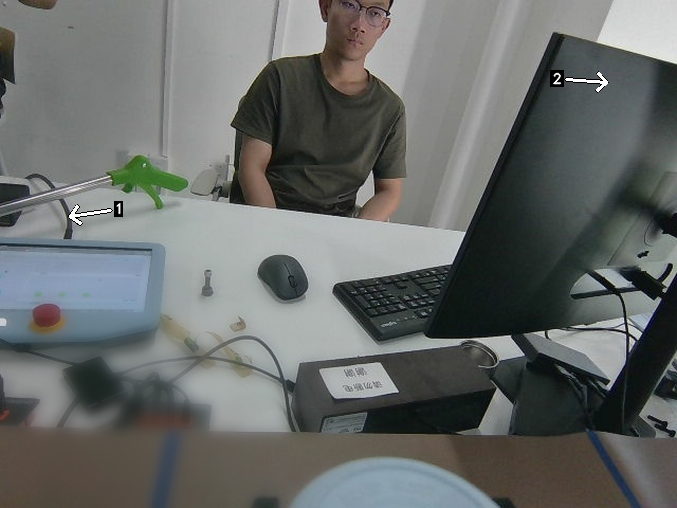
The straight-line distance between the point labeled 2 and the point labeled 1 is 84 centimetres.
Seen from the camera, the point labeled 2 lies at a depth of 41 centimetres.
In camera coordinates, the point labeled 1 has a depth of 87 centimetres.
